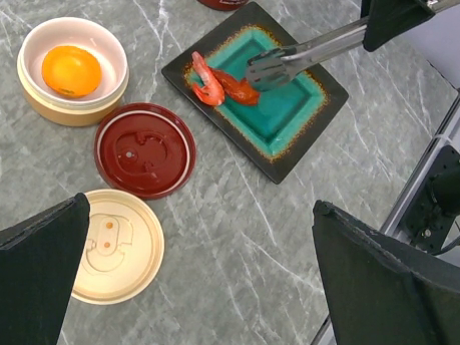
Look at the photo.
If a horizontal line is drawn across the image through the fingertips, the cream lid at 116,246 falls below it.
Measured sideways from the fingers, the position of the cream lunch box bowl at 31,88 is 186 mm left.
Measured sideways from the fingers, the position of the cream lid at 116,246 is 100 mm left.
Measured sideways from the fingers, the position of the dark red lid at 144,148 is 81 mm left.
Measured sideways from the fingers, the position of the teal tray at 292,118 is 110 mm right.
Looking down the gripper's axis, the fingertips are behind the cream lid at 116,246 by 112 mm.
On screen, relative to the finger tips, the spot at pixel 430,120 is higher.
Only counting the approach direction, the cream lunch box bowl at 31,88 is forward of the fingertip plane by 229 mm.
